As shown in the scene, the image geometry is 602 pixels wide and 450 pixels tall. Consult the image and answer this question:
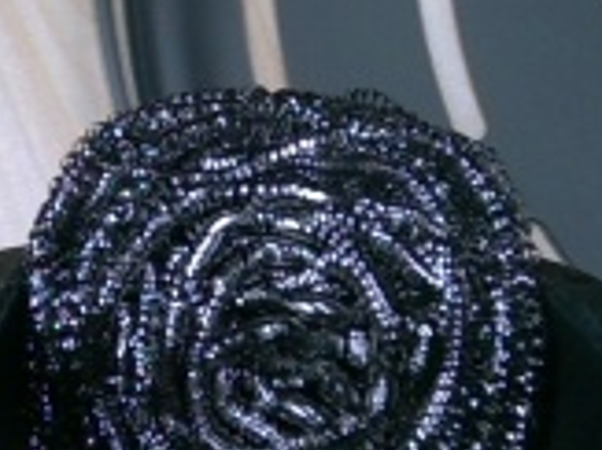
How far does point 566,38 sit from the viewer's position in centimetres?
19.1

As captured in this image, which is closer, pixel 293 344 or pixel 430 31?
pixel 293 344

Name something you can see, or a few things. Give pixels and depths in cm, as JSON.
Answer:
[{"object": "steel wool scouring ball", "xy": [282, 344], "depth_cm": 6.8}]

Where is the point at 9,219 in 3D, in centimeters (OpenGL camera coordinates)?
(-7.0, 0.1, -18.5)

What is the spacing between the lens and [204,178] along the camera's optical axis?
0.070 metres

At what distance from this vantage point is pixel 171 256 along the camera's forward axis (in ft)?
0.227

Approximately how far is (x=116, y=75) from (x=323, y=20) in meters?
0.050

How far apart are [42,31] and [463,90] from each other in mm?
101

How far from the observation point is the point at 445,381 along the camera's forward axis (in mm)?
70

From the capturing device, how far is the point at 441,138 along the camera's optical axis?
0.074m

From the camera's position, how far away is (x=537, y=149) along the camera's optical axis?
0.188 m

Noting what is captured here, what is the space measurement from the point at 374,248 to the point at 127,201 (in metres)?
0.022

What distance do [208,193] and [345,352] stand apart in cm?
1.8

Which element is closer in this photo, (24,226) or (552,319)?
(552,319)

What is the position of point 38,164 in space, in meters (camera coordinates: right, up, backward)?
(-0.063, 0.015, -0.187)

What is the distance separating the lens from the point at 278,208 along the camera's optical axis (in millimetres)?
69

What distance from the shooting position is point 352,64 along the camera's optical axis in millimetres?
189
